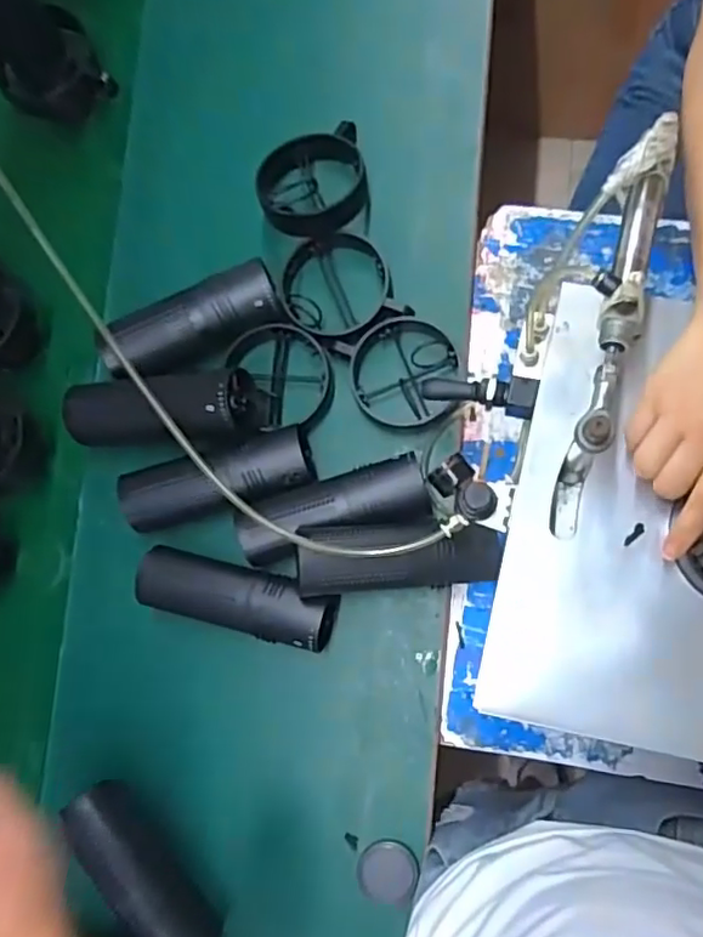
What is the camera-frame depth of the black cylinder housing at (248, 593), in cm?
57.3
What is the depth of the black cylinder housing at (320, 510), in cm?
57.8
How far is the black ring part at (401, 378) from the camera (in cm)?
60.3
